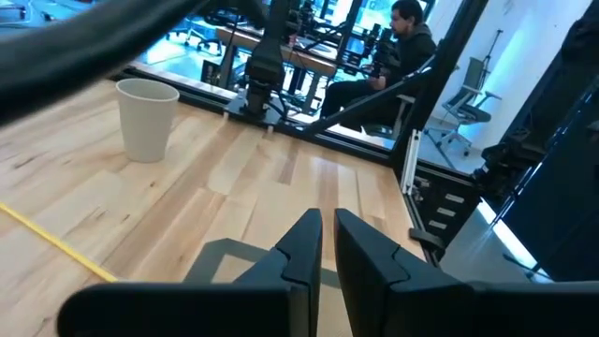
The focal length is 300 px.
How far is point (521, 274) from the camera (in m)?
2.274
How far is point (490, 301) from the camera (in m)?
0.035
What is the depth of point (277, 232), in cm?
43.2
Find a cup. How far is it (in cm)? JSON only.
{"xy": [142, 107], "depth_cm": 42.5}
